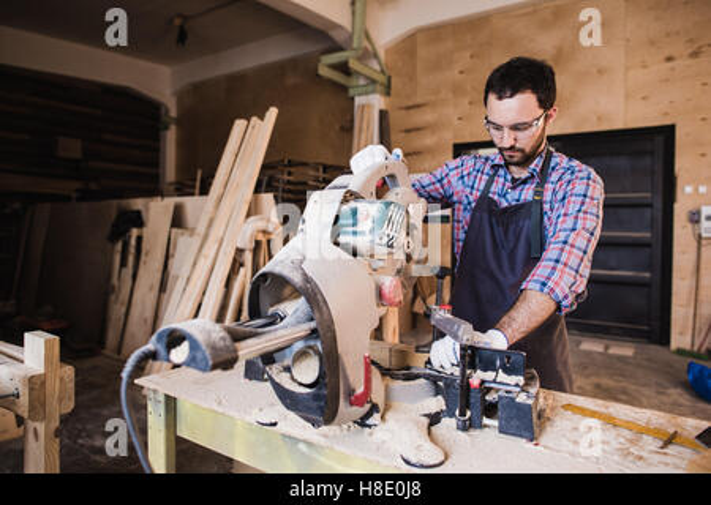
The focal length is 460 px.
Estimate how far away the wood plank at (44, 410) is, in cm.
112.4
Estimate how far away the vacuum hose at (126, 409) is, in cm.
70.7
